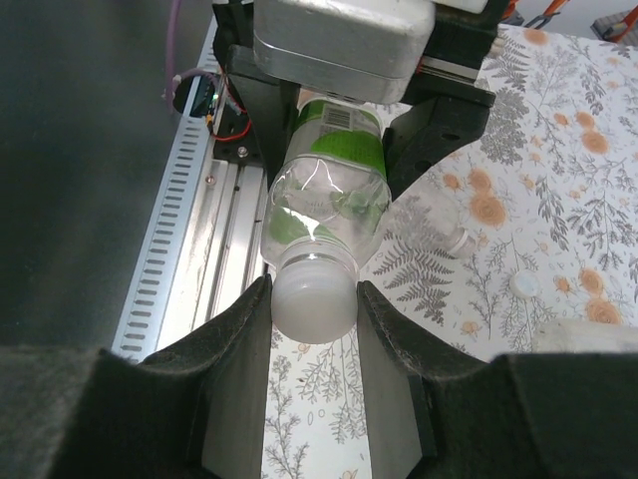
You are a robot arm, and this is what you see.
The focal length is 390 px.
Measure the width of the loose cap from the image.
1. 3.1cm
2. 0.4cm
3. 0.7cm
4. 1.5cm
1
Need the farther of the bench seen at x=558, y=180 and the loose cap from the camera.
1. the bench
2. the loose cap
1
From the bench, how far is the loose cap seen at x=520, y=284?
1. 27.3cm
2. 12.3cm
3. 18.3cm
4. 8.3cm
3
